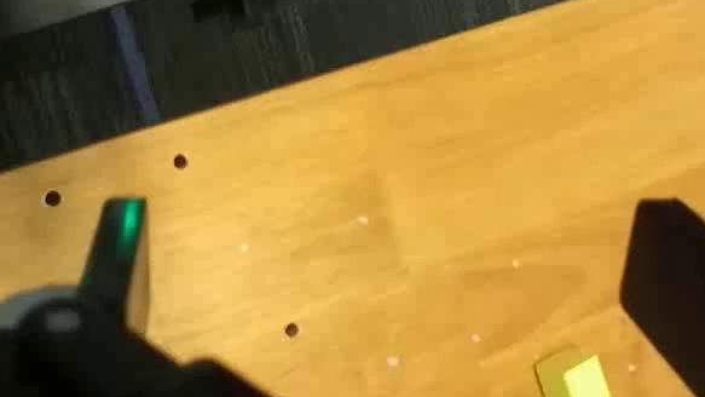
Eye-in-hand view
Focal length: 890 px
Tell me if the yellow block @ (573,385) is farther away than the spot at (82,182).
Yes
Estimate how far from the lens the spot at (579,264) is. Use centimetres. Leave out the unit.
66.9
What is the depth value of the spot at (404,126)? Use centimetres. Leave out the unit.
61.3
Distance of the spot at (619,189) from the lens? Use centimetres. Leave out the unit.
67.8
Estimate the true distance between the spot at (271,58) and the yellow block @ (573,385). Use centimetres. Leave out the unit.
84.3
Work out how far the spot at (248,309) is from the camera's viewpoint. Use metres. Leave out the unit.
0.579
